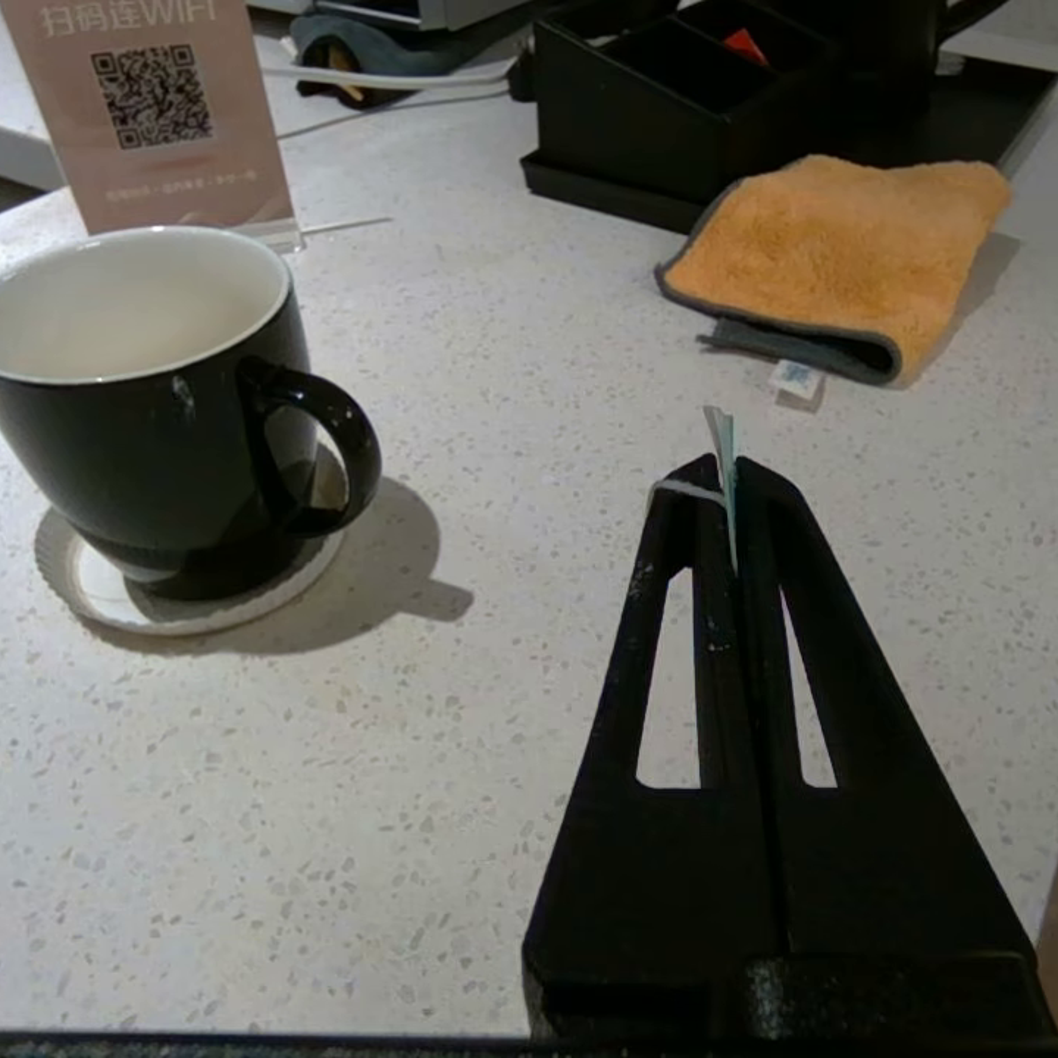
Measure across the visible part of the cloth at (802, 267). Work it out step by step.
True size ≈ 14.4 cm
Endpoints: (669, 261), (967, 275)
Size in the image = √((967 - 669)² + (275 - 261)²) = 298 px
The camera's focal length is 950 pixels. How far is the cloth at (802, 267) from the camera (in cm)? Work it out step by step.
Depth = focal length · true size / size in the image = 950 · 14.4 / 298 = 45.9 cm
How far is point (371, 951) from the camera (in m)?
0.24
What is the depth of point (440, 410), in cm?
40.0
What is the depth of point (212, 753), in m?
0.28
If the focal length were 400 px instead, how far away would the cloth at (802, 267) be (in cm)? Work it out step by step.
Depth = focal length · true size / size in the image = 400 · 14.4 / 298 = 19.3 cm
